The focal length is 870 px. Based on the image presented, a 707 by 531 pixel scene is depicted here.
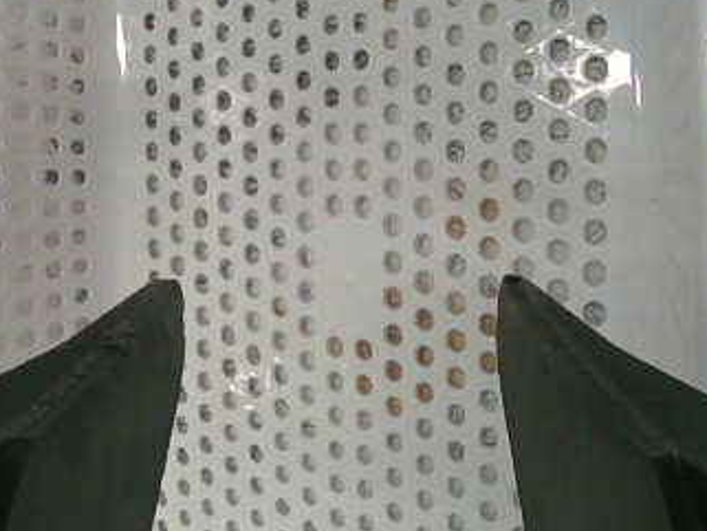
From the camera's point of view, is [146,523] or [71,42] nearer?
[146,523]

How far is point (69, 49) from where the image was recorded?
30.4 cm

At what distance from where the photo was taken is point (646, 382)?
0.325 feet

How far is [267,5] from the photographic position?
0.946 ft

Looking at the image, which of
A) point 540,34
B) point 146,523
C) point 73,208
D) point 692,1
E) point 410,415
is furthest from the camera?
point 73,208

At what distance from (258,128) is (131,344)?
19.1 cm

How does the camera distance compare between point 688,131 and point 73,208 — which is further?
point 73,208

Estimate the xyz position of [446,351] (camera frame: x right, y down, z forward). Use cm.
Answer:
(2.9, 2.7, 27.9)

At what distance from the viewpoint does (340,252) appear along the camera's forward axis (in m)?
0.290

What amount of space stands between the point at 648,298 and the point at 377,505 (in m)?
0.114

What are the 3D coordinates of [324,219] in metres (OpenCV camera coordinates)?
(-0.010, -0.016, 0.290)

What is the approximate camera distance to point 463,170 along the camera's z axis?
0.879ft

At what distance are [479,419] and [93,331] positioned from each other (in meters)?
0.181

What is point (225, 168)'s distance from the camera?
1.011 feet

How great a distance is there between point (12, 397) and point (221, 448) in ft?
0.766

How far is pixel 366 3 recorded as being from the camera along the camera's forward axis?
27.3 centimetres

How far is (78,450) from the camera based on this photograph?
0.094 meters

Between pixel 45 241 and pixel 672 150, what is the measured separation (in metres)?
0.210

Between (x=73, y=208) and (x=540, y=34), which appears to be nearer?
(x=540, y=34)

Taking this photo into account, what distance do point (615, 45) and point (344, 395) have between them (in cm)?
14.2

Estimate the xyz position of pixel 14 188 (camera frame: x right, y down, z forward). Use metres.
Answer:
(-0.116, -0.027, 0.294)

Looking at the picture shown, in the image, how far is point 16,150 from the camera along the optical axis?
294 millimetres

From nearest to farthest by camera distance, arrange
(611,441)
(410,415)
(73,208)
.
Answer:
(611,441), (410,415), (73,208)
